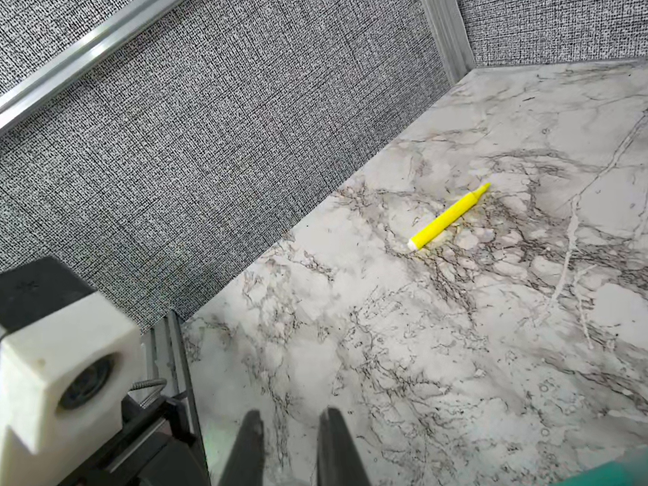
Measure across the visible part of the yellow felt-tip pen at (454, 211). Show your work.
Real size ≈ 12.2 cm
Edge pixels: (410, 248), (489, 184)
Size in the image = √((489 - 410)² + (248 - 184)²) = 102 px
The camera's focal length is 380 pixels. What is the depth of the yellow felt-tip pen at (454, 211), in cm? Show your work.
Distance = focal length × real size / size in the image = 380 × 12.2 / 102 = 45.5 cm
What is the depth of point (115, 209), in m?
0.609
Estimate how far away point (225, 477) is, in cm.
6.9
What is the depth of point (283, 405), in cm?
39.7
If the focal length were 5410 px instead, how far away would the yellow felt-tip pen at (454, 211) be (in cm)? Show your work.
Distance = focal length × real size / size in the image = 5410 × 12.2 / 102 = 647.1 cm
